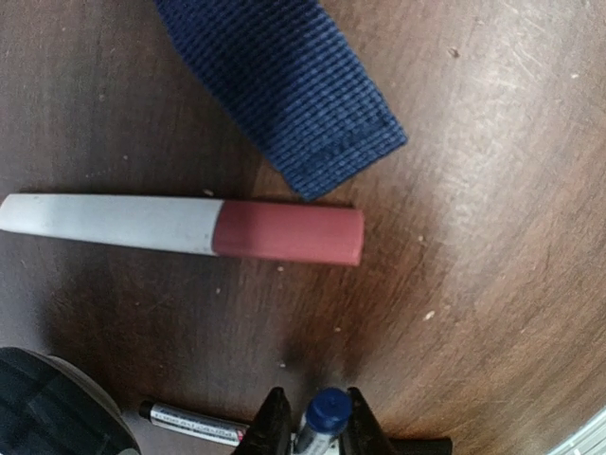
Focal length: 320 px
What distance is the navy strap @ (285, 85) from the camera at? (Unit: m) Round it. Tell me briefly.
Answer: The camera is 0.05 m from the navy strap @ (285, 85).
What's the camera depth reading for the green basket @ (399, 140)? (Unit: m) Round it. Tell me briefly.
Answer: I don't see the green basket anywhere in the frame.
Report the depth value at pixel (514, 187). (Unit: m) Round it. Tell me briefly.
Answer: 0.06 m or so.
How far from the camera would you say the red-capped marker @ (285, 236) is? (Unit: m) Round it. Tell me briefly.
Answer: About 0.06 m.
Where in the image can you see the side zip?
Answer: I can't answer that: there isn't a side zip in the photo.
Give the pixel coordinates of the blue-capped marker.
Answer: (329, 412)
